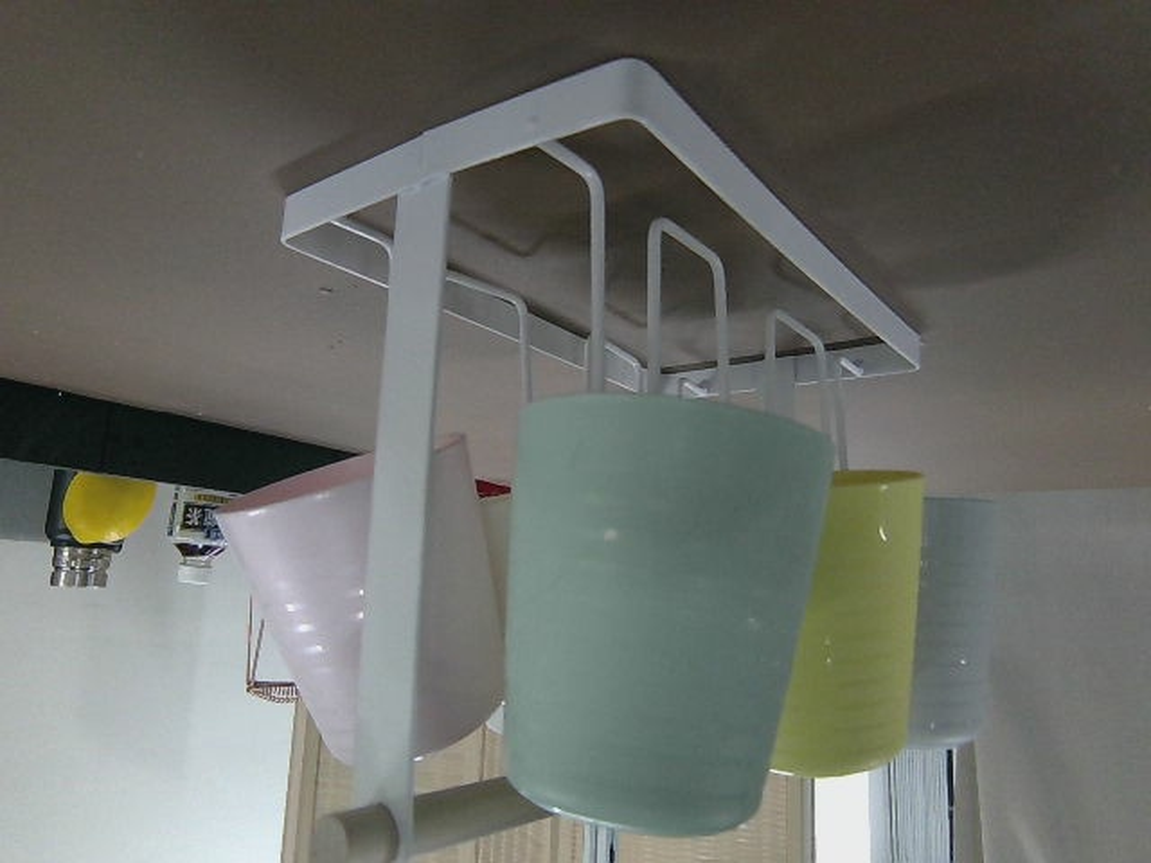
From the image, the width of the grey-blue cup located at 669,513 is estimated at 0.062m.
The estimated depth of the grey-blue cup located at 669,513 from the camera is 0.163m.
